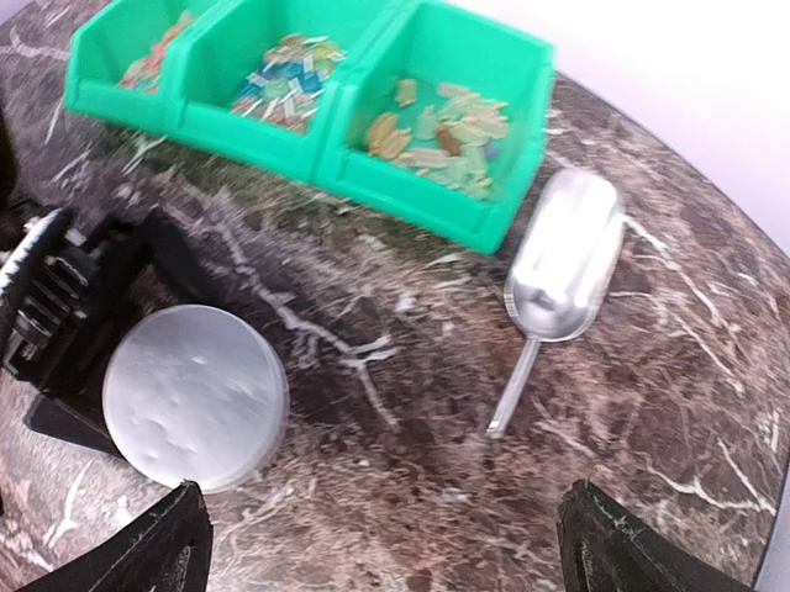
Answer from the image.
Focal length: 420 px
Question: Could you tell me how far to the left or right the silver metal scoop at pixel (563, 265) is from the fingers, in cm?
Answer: Right: 10.9 cm

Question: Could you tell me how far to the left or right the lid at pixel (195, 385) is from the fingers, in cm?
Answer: Left: 8.1 cm

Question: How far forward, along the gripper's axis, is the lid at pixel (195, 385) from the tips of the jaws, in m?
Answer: 0.072 m

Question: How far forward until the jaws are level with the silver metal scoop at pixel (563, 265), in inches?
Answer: 6.5 in

